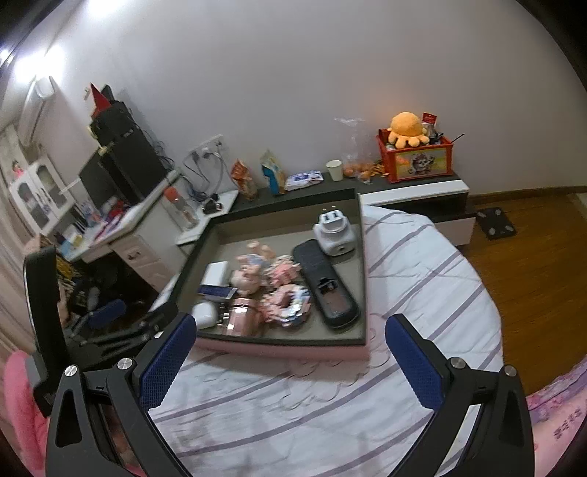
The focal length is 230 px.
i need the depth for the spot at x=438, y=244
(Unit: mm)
265mm

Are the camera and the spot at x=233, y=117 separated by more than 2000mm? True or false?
false

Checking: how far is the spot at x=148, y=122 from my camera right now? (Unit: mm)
1003mm

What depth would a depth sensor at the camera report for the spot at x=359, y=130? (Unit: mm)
901mm

